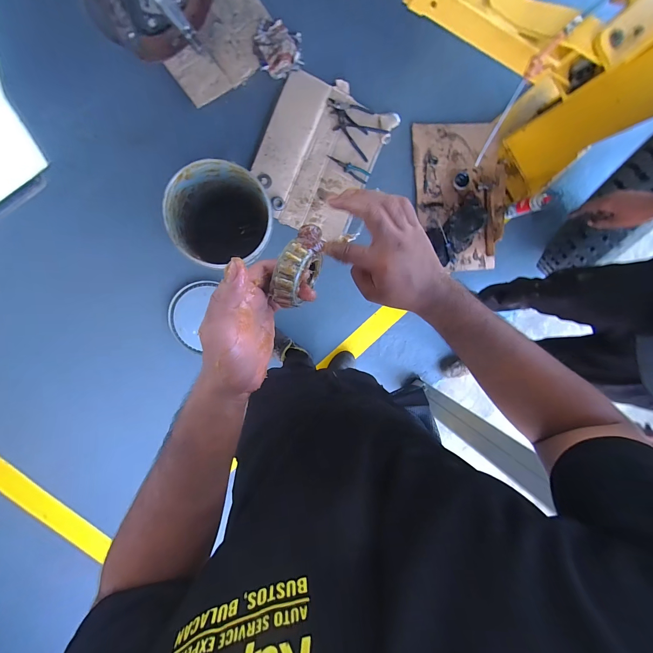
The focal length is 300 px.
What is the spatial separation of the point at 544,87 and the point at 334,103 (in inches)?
38.17

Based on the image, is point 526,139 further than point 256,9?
Yes

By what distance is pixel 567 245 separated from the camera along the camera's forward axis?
3.680 feet

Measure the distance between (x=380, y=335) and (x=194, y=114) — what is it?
4.030 ft

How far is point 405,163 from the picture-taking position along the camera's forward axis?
136.3 cm

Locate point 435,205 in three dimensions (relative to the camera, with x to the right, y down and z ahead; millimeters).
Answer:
(499, -554, 1393)

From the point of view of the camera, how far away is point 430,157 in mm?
1376

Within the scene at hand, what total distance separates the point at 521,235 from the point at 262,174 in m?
1.220

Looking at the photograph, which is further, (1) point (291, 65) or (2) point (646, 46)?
(1) point (291, 65)

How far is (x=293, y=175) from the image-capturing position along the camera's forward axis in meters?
1.291

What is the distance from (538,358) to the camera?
33.4cm

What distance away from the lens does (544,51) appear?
36.92 inches

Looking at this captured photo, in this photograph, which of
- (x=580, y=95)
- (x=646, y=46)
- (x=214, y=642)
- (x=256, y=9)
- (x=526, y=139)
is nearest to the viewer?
(x=214, y=642)

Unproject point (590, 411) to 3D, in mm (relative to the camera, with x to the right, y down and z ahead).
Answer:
(272, 88, 312)

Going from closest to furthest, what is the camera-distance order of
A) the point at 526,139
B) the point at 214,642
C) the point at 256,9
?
1. the point at 214,642
2. the point at 256,9
3. the point at 526,139

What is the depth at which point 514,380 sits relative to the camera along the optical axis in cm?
33.8

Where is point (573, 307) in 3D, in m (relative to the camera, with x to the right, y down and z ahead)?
(0.663, -0.051, 0.815)

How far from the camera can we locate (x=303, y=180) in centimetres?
130.0

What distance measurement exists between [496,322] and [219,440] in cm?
31.6

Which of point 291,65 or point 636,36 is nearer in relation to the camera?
point 636,36

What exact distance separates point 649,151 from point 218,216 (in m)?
1.432

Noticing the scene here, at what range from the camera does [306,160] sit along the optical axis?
129.3 cm

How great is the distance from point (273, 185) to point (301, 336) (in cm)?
65.9
